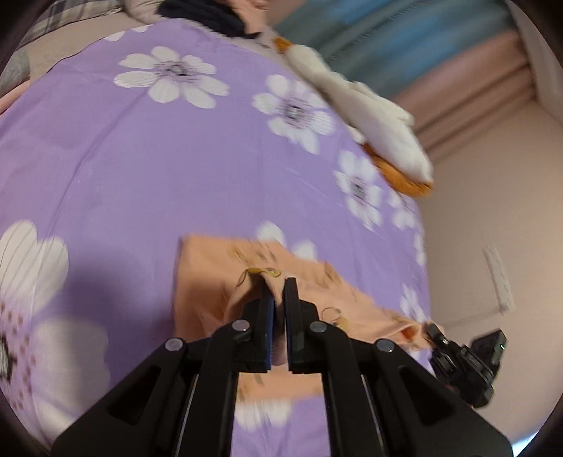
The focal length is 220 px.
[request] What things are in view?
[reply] Bed, flowered sheet, small garment, bunched fabrics, gripper
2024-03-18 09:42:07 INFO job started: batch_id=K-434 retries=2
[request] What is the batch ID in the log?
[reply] The batch ID is K-434.
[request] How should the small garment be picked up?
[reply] Pinch a fabric fold gently
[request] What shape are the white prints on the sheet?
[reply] They are shaped like flowers with rounded petals.
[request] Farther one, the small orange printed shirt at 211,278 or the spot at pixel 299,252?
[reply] spot at pixel 299,252
